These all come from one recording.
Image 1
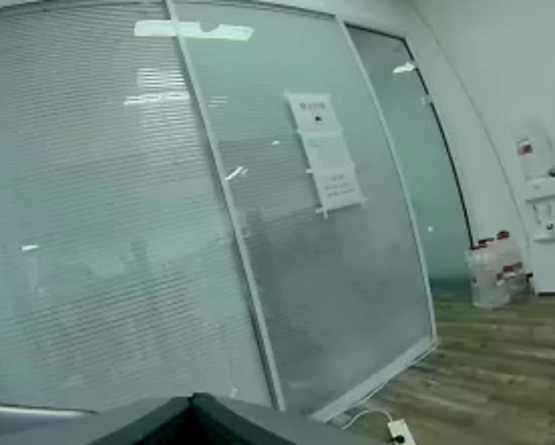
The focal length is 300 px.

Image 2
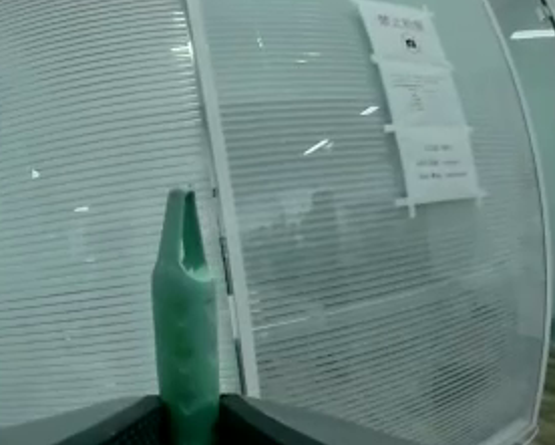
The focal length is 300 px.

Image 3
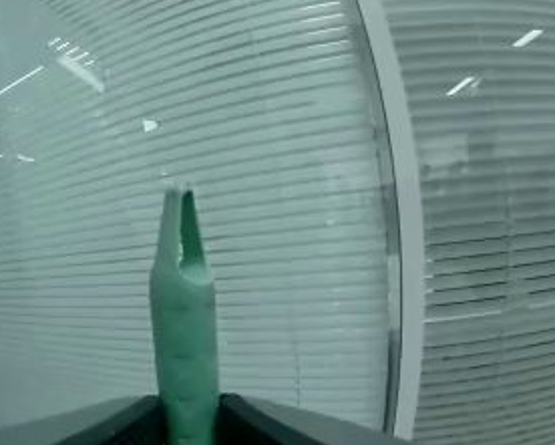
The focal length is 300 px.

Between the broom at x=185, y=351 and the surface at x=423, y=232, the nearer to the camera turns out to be the broom at x=185, y=351.
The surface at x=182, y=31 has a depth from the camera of 0.5 meters.
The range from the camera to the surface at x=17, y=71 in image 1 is 0.9 meters.
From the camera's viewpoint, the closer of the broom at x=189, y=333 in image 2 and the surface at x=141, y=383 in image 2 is the broom at x=189, y=333 in image 2.
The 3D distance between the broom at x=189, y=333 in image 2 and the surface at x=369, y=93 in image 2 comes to 0.9 meters.
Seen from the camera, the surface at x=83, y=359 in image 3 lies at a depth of 0.5 meters.
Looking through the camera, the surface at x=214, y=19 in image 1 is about 1.5 meters away.
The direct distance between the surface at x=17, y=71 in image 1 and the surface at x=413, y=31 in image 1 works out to 3.2 meters.
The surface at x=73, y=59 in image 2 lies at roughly 0.6 meters from the camera.
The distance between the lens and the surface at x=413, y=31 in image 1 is 2.7 meters.
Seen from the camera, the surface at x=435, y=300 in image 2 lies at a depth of 0.9 meters.
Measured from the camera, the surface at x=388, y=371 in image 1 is 1.7 meters away.
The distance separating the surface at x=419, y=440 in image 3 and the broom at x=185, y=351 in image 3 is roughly 0.6 meters.
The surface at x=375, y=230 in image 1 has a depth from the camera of 1.8 meters.
